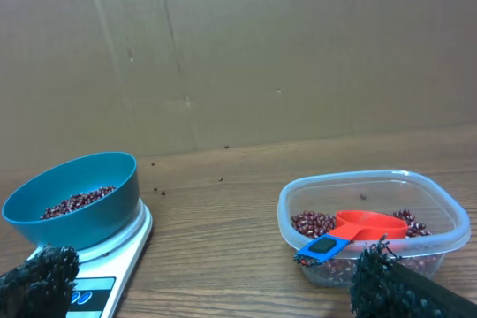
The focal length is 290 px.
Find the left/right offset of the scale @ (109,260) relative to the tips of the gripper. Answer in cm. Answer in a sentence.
The side offset from the fingertips to the scale @ (109,260) works out to 13.2 cm to the left.
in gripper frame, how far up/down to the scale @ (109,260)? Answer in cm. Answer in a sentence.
The up/down offset of the scale @ (109,260) from the tool axis, in the gripper's frame, is 18.4 cm down.
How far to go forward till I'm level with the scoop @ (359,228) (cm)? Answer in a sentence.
The fingertips would come level with the scoop @ (359,228) after a forward move of 13.4 cm.
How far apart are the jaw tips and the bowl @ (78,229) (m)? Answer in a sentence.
From the fingertips, the distance to the bowl @ (78,229) comes to 0.275 m.
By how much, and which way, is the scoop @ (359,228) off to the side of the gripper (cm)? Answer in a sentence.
To line the gripper up with the scoop @ (359,228), it needs to move 12.5 cm to the right.
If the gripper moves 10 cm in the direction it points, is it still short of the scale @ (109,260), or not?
yes
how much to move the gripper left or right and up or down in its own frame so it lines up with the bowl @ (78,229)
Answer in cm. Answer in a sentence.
To center the bowl @ (78,229) on the tool axis, the gripper moves 15.7 cm to the left and 13.3 cm down.
